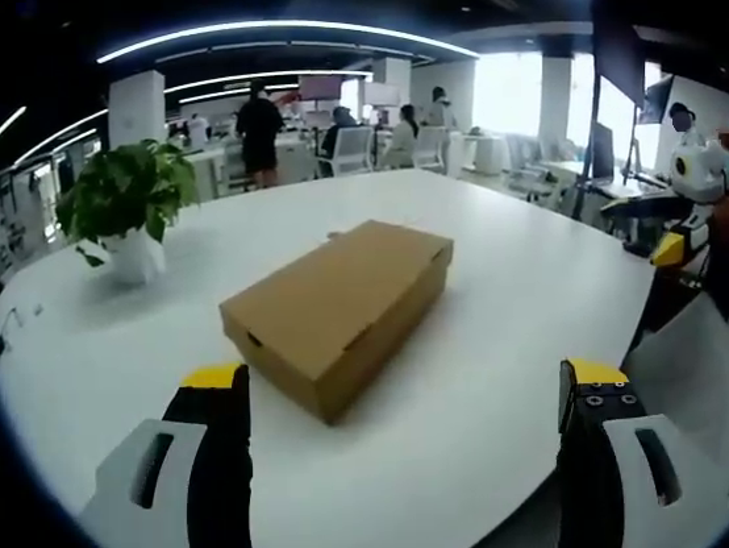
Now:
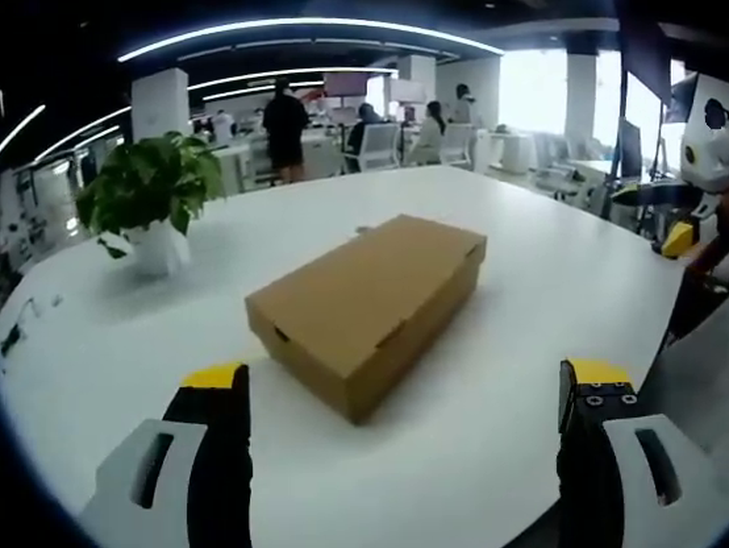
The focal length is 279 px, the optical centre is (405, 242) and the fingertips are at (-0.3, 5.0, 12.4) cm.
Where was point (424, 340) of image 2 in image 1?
[392, 342]
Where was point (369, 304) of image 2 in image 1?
[337, 309]
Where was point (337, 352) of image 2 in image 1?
[307, 355]
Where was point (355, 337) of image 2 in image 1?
[325, 341]
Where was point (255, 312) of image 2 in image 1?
[230, 319]
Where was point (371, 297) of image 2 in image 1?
[339, 301]
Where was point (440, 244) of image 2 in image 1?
[406, 248]
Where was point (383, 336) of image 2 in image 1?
[350, 339]
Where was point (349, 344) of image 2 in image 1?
[319, 347]
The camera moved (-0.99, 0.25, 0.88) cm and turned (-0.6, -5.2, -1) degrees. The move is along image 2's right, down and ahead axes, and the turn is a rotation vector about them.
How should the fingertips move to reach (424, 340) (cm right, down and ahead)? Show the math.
Match in image 1: (392, 342)
Lens distortion: small
With the camera's turn undone = (392, 342) rotated by (0.6, 5.2, 1) degrees = (416, 339)
Disparity in x = 416 − 424 = -8 px, too small to triangulate
Depth ≈ 30.2 cm
Right of the camera ≈ 2.2 cm
Down from the camera ≈ 11.0 cm
Offset = (right, down, depth) − fingertips = (2.2, 11.0, 30.2) − (-0.3, 5.0, 12.4) = (2.5, 6.0, 17.8) cm
Between the fingers? no
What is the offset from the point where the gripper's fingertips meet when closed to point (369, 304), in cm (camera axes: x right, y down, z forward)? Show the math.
Match in image 1: (337, 309)
Lens distortion: small
With the camera's turn undone = (337, 309) rotated by (0.6, 5.2, 1) degrees = (362, 304)
Disparity in x = 362 − 369 = -7 px, too small to triangulate
Depth ≈ 26.1 cm
Right of the camera ≈ -3.5 cm
Down from the camera ≈ 5.9 cm
Offset = (right, down, depth) − fingertips = (-3.5, 5.9, 26.1) − (-0.3, 5.0, 12.4) = (-3.2, 0.9, 13.7) cm
Between the fingers? no
